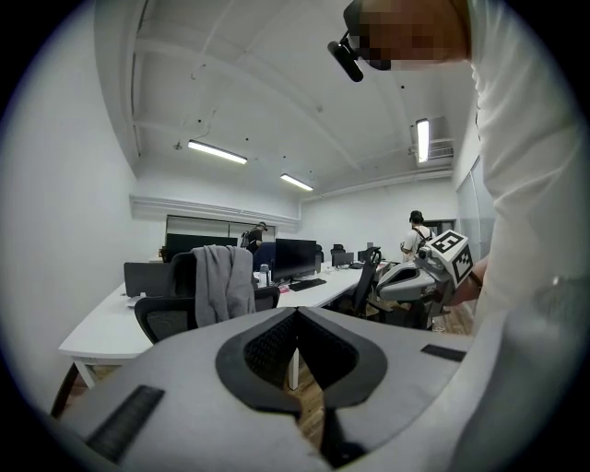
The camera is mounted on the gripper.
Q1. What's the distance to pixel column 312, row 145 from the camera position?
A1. 11 ft

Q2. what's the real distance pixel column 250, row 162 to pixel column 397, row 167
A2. 15 ft

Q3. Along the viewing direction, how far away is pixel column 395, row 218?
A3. 12 ft

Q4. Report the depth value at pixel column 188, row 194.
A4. 11 ft

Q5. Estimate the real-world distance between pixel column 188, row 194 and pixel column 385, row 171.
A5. 19 ft

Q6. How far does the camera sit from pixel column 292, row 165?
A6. 14 ft

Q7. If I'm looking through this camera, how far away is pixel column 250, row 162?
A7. 13 ft

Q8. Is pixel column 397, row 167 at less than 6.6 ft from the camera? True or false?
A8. False

